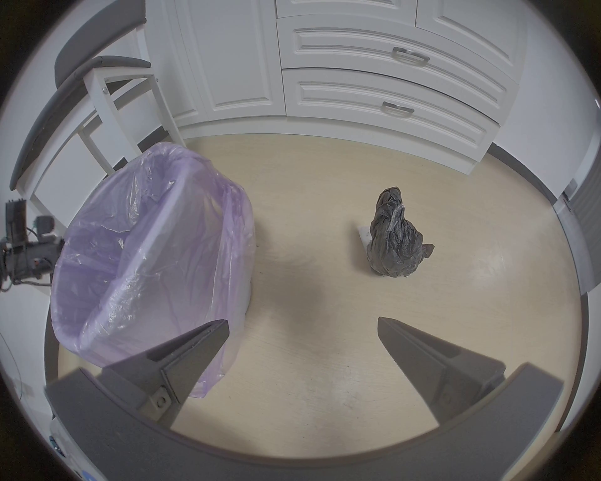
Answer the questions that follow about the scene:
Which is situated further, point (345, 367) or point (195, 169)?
point (345, 367)

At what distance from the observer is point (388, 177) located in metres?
0.446

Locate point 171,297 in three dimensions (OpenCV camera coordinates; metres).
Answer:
(-0.081, 0.036, 0.083)

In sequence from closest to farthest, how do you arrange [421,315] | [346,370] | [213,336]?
[213,336], [346,370], [421,315]

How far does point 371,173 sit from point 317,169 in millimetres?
169

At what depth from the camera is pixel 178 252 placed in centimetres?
8.6

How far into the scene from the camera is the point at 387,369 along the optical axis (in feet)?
0.684

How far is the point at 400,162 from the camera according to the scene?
490mm

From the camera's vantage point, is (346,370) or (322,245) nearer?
(346,370)

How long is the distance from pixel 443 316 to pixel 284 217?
1.333ft

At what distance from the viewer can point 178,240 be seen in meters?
0.085

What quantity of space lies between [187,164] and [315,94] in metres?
0.575

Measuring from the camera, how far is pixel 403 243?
0.170 metres

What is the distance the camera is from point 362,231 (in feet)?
1.135

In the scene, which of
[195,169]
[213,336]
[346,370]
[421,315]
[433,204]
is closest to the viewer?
[213,336]

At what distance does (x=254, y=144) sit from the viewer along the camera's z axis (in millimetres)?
592

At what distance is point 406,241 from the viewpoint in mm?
169

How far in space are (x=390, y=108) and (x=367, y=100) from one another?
0.083 m

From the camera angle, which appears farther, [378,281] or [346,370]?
[378,281]

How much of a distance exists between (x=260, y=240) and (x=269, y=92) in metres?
0.560

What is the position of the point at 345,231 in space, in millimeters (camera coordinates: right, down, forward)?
(99, -21, 353)

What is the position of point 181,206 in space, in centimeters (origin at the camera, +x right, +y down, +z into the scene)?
(-7.5, -2.1, 8.7)

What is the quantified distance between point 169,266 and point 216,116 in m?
0.838
